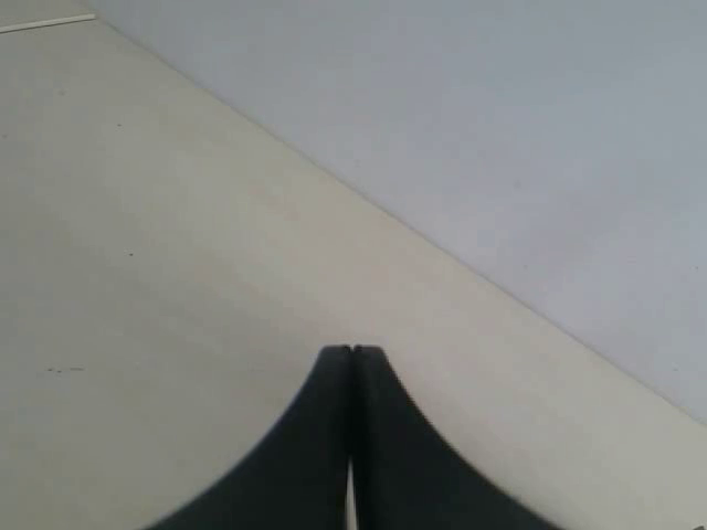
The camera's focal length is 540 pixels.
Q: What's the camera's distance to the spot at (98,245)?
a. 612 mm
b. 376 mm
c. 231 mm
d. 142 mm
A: b. 376 mm
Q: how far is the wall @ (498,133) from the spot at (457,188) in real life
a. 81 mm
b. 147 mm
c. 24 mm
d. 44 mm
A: a. 81 mm
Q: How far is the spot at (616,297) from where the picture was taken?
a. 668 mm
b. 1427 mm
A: a. 668 mm
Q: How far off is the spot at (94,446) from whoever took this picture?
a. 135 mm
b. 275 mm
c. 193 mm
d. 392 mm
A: b. 275 mm
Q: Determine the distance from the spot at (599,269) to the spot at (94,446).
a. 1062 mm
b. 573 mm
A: b. 573 mm
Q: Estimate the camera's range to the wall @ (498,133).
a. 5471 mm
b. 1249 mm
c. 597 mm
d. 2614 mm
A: c. 597 mm
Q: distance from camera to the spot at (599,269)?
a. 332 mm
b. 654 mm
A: b. 654 mm
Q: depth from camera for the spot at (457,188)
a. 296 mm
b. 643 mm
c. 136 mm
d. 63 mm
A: b. 643 mm
